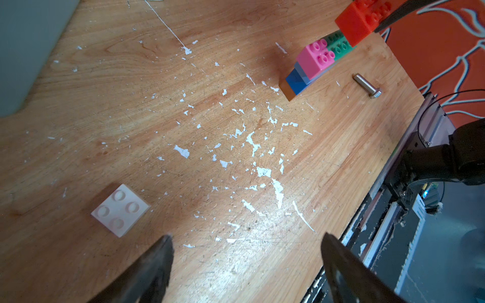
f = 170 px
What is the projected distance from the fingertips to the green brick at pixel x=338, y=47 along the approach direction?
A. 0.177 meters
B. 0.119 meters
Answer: A
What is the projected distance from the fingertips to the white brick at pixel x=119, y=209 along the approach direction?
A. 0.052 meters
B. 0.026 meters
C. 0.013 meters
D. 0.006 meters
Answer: A
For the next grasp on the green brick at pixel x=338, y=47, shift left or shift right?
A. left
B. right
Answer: B
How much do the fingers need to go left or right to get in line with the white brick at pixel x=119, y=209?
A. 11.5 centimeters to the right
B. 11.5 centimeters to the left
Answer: B
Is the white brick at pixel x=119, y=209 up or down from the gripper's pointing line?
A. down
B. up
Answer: A
